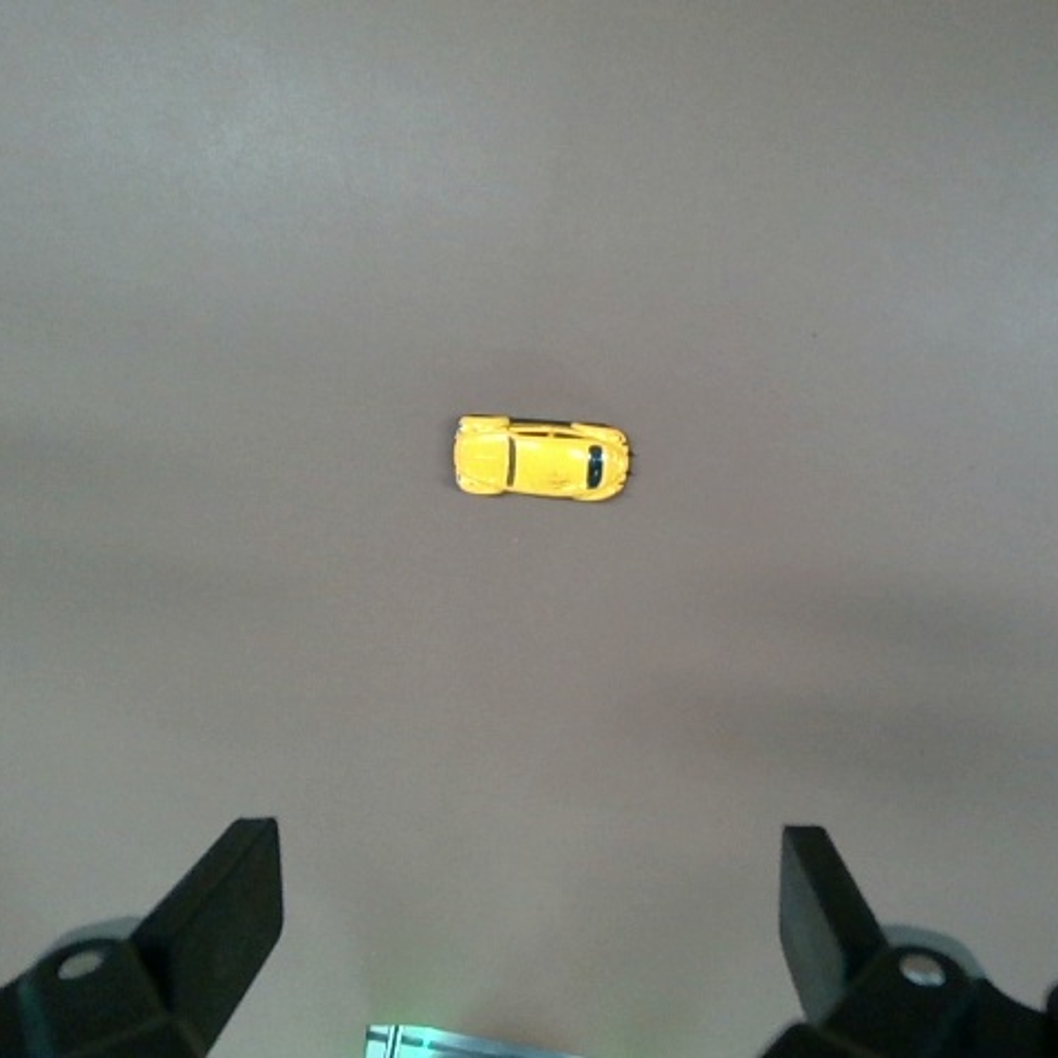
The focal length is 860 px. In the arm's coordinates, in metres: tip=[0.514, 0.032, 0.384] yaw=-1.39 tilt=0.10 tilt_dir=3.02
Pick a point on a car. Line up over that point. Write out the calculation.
Car: pixel (543, 459)
Spot straight below the gripper: (587, 501)
Offset right in the image ≈ -0.024 m
Offset up in the image ≈ 0.031 m
Image right, in the arm's axes = (cos(yaw), sin(yaw)) = (cos(-1.39), sin(-1.39)) = (0.180, -0.984)
Image up, in the arm's axes = (-sin(yaw), cos(yaw)) = (0.984, 0.180)
Move = offset right * image right + offset up * image up = -0.024 * (0.180, -0.984) + 0.031 * (0.984, 0.180) = (0.026, 0.029) m
New position = tip + move = (0.514, 0.032) + (0.026, 0.029) = (0.540, 0.061) m
Distance to move = sqrt(0.026^2 + 0.029^2) = 0.039 m
Already lined up (within 0.02 m)? 0.039 >= 0.02, so no
